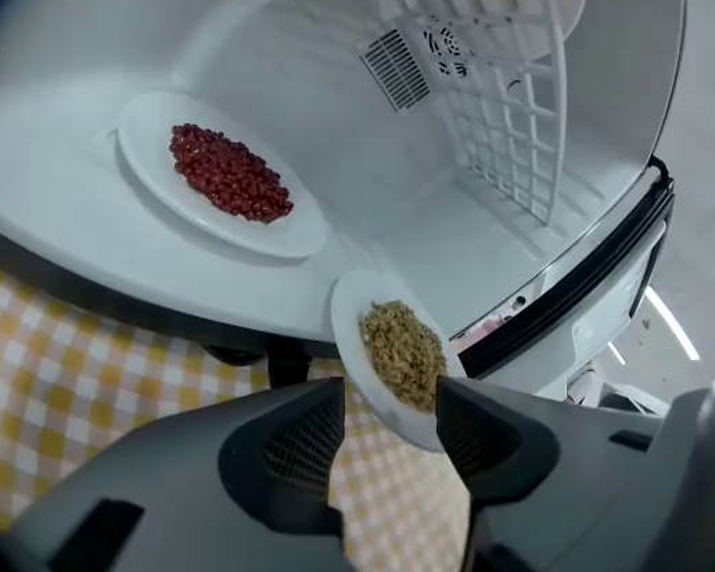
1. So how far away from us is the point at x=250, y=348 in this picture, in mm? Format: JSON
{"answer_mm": 106}
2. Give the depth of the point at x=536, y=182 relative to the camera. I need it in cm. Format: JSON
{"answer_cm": 15.0}
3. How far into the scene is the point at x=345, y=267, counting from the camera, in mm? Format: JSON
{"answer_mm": 185}
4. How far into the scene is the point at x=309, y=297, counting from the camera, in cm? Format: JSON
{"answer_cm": 13.0}
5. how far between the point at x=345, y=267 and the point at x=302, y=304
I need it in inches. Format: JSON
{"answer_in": 2.8}
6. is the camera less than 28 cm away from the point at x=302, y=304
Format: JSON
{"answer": true}
